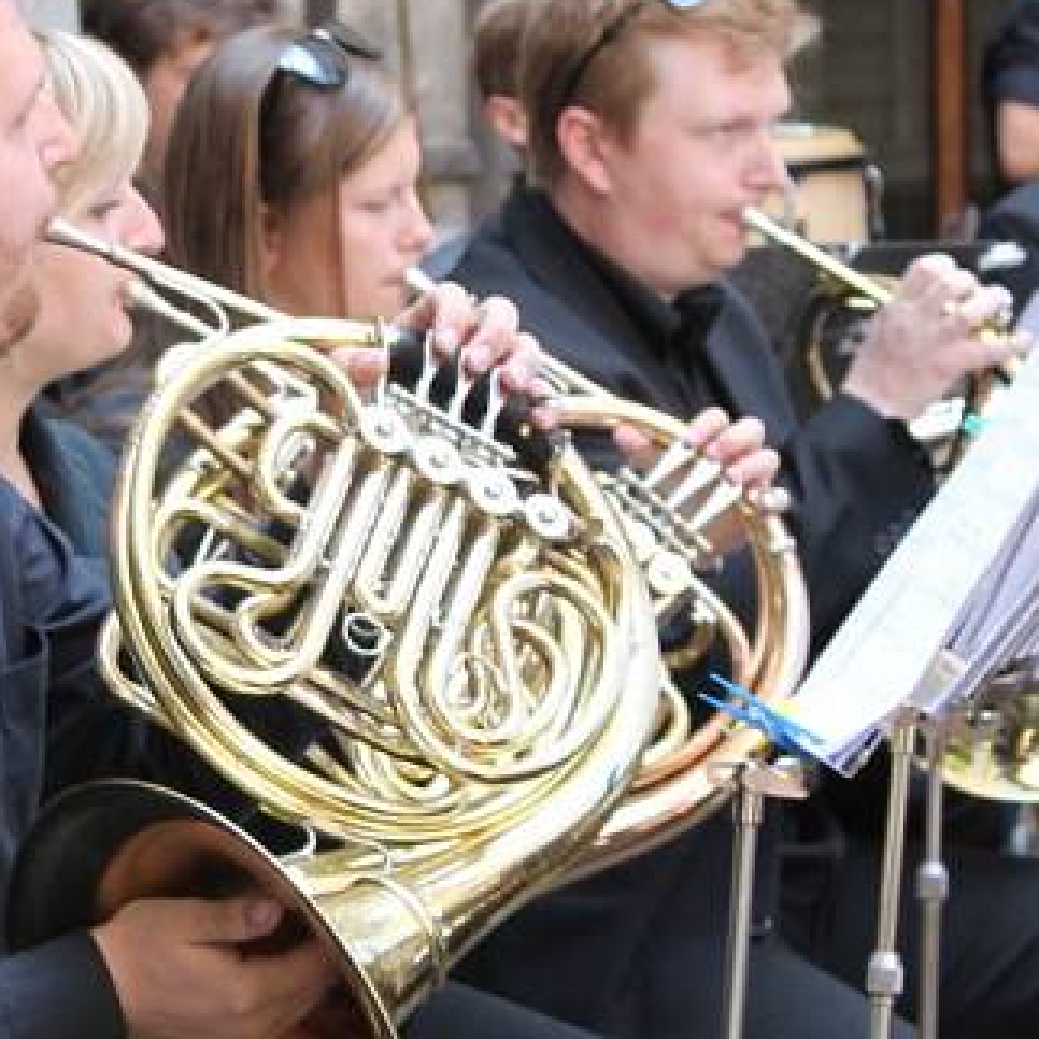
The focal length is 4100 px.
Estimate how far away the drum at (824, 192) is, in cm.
661.3
